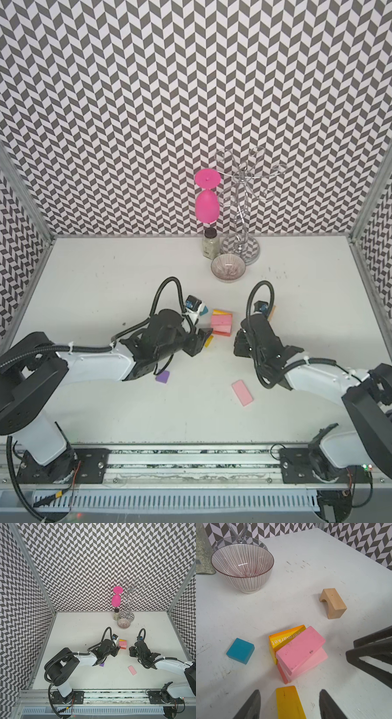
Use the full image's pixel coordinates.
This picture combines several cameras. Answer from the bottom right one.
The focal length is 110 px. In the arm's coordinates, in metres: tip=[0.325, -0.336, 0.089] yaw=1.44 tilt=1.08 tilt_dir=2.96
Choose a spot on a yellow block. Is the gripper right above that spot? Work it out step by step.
Yellow block: pixel (288, 705)
Where the gripper would land: (284, 702)
Offset right in the image ≈ 0.005 m
Offset up in the image ≈ -0.002 m
Image right, in the arm's axes = (cos(yaw), sin(yaw)) = (cos(1.44), sin(1.44)) = (0.130, 0.991)
Image up, in the arm's axes = (-sin(yaw), cos(yaw)) = (-0.991, 0.130)
Move = offset right * image right + offset up * image up = 0.005 * (0.130, 0.991) + (-0.002) * (-0.991, 0.130) = (0.003, 0.005) m
New position = tip + move = (0.325, -0.336) + (0.003, 0.005) = (0.328, -0.331) m
Distance to move = sqrt(0.003^2 + 0.005^2) = 0.006 m
Lined up (within 0.02 m)? 0.006 < 0.02, so yes
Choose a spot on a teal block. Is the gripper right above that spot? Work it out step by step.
Teal block: pixel (240, 651)
Where the gripper would land: (284, 702)
Offset right in the image ≈ -0.067 m
Offset up in the image ≈ 0.064 m
Image right, in the arm's axes = (cos(yaw), sin(yaw)) = (cos(1.44), sin(1.44)) = (0.130, 0.991)
Image up, in the arm's axes = (-sin(yaw), cos(yaw)) = (-0.991, 0.130)
Move = offset right * image right + offset up * image up = -0.067 * (0.130, 0.991) + 0.064 * (-0.991, 0.130) = (-0.072, -0.058) m
New position = tip + move = (0.325, -0.336) + (-0.072, -0.058) = (0.253, -0.394) m
Distance to move = sqrt((-0.072)^2 + (-0.058)^2) = 0.092 m
Lined up (within 0.02 m)? 0.092 >= 0.02, so no
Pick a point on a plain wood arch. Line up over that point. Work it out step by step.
Plain wood arch: pixel (333, 603)
Where the gripper would land: (284, 702)
Offset right in the image ≈ 0.100 m
Offset up in the image ≈ 0.162 m
Image right, in the arm's axes = (cos(yaw), sin(yaw)) = (cos(1.44), sin(1.44)) = (0.130, 0.991)
Image up, in the arm's axes = (-sin(yaw), cos(yaw)) = (-0.991, 0.130)
Move = offset right * image right + offset up * image up = 0.100 * (0.130, 0.991) + 0.162 * (-0.991, 0.130) = (-0.148, 0.120) m
New position = tip + move = (0.325, -0.336) + (-0.148, 0.120) = (0.177, -0.216) m
Distance to move = sqrt((-0.148)^2 + 0.120^2) = 0.191 m
Lined up to begin with (within 0.02 m)? 0.191 >= 0.02, so no
